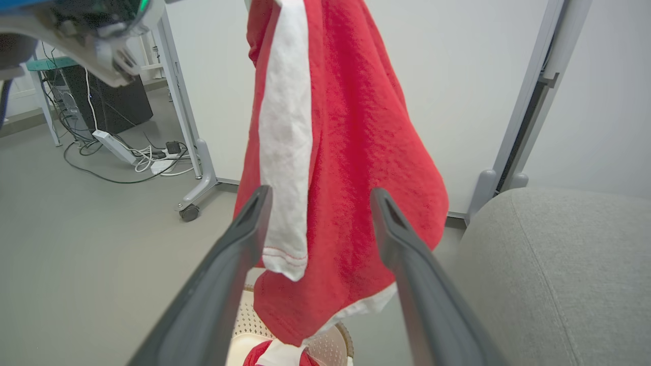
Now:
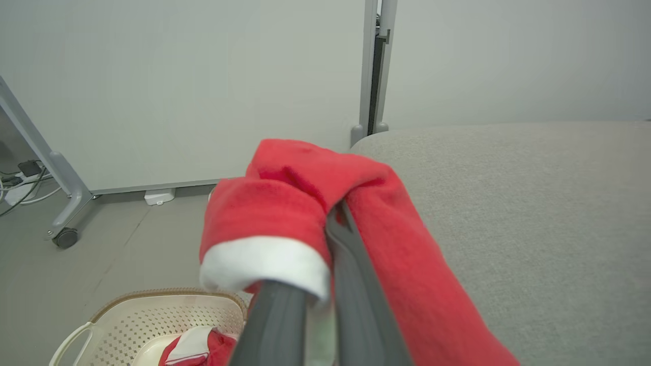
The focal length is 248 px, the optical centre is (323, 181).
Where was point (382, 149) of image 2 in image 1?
[548, 208]
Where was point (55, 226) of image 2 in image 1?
[184, 200]
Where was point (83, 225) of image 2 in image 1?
[204, 205]
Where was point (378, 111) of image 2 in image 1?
[519, 160]
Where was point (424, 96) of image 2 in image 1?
[583, 153]
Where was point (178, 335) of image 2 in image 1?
[267, 339]
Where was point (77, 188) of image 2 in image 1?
[208, 172]
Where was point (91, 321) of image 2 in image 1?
hidden
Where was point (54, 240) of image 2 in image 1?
[180, 212]
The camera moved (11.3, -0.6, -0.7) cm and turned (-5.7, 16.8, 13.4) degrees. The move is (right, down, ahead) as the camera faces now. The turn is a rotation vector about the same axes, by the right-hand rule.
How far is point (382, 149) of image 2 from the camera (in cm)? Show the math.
Match in image 1: (548, 208)
Lens distortion: too large to triangulate
Depth: about 45.3 cm
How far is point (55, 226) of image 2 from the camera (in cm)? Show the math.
Match in image 1: (184, 200)
Lens distortion: too large to triangulate
Depth: about 70.9 cm
